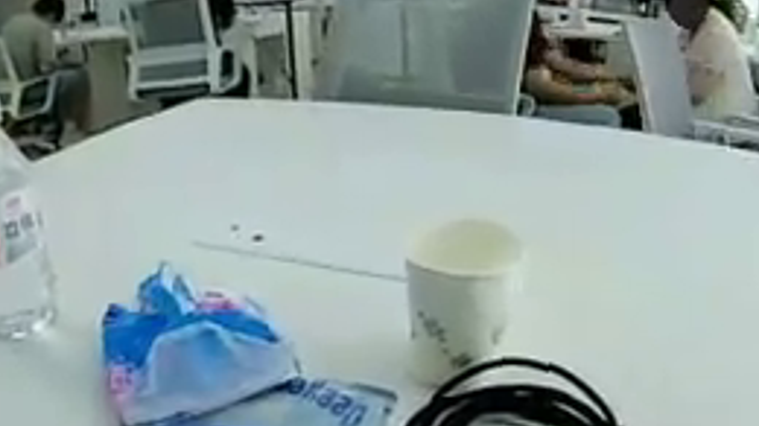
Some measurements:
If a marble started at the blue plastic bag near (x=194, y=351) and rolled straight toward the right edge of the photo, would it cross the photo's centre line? Yes
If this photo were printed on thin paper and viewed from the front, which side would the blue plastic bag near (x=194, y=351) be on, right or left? Left
